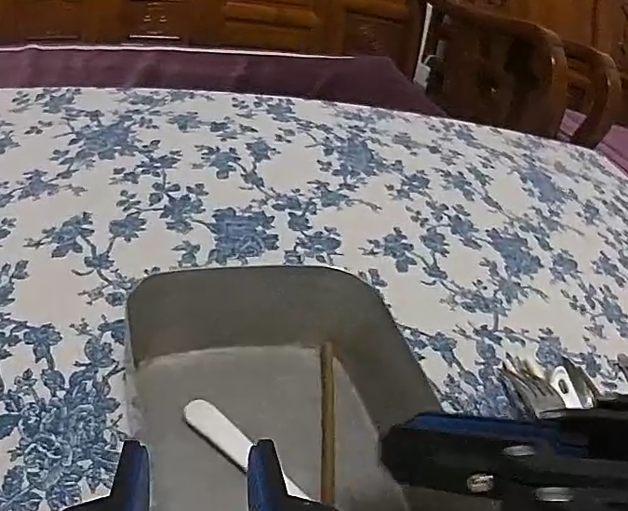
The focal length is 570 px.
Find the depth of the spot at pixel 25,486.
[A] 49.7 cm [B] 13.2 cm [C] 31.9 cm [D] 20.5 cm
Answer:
D
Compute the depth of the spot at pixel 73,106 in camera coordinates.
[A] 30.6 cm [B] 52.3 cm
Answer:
B
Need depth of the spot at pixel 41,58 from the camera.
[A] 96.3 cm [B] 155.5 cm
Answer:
A
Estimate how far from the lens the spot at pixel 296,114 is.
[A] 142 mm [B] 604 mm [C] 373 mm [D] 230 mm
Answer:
B
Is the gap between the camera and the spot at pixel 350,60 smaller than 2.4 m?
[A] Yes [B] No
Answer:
A
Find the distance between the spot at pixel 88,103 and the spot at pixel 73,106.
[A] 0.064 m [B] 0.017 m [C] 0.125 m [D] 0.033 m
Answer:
B
